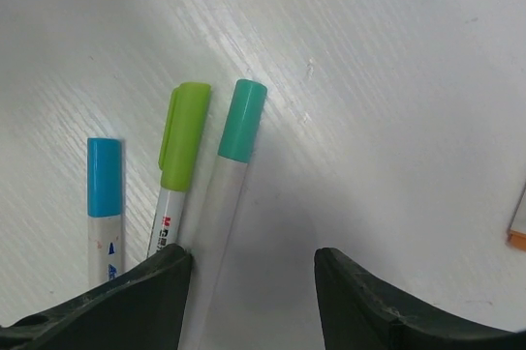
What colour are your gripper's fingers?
Black

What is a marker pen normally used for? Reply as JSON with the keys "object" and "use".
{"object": "marker pen", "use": "writing or drawing"}

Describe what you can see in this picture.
Three white-bodied markers with blue, green and teal caps lie on a pale surface near the two black gripper fingers, and part of another object with an orange end shows at the right edge.

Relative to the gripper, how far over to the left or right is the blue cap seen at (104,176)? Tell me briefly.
Around 5.6cm to the left.

